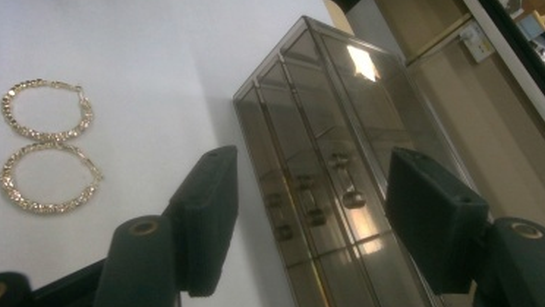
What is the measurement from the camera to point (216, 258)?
74 millimetres

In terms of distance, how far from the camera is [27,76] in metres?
0.197

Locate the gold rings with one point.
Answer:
[44, 138]

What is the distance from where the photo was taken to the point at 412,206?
84 mm

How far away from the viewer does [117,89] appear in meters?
0.229

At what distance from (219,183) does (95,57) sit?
0.672 feet

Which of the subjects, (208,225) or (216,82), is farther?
(216,82)

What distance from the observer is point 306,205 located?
22.2 centimetres

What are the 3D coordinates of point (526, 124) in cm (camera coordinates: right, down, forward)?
(107.1, -12.1, 129.4)

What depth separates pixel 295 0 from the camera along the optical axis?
0.468 meters

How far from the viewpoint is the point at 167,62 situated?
26.8 centimetres

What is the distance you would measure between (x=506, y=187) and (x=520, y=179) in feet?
0.217

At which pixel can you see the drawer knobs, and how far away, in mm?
(352,199), 185 mm

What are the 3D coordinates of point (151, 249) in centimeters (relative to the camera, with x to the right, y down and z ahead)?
(-2.2, 1.8, 6.0)

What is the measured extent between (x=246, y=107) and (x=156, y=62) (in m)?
0.082

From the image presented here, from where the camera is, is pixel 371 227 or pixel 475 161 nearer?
pixel 371 227

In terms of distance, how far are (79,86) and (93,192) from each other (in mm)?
74

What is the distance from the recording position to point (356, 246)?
19.1 centimetres

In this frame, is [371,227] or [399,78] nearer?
[371,227]
